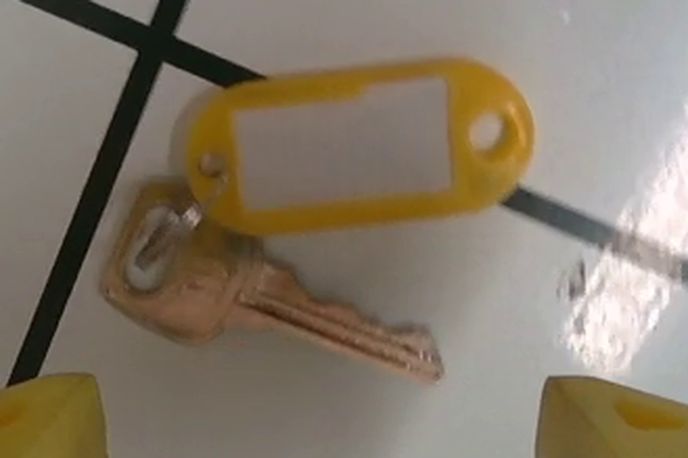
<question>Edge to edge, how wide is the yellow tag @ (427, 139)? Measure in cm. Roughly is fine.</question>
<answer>2 cm, roughly.</answer>
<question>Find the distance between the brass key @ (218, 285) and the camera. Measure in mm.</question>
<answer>Estimated at 123 mm.</answer>
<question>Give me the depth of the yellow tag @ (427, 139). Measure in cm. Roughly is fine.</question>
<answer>Around 12 cm.</answer>
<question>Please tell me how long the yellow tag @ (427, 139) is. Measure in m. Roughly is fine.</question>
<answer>Roughly 0.05 m at its longest.</answer>
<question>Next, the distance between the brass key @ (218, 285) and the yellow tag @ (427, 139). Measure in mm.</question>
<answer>Roughly 38 mm in a straight line.</answer>
